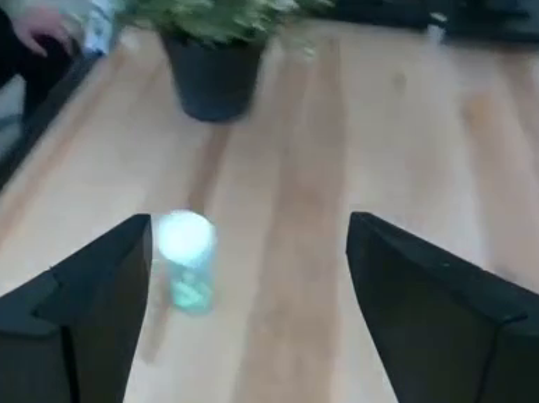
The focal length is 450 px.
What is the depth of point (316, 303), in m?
0.256
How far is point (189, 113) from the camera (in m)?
0.370
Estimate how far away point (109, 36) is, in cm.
44.7
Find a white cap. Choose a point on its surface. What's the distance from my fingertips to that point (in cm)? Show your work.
Where the fingertips would meet: at (253, 234), depth: about 10.9 cm
White cap: at (183, 229), depth: about 22.0 cm
Ahead = object depth - fingertip depth = 22.0 - 10.9 = 11.1 cm
Right of the fingertips: about -2.3 cm
Down from the fingertips: about 1.7 cm
Total distance = sqrt(ahead^2 + right^2 + down^2) = sqrt(11.1^2 + (-2.3)^2 + 1.7^2) = 11.5 cm
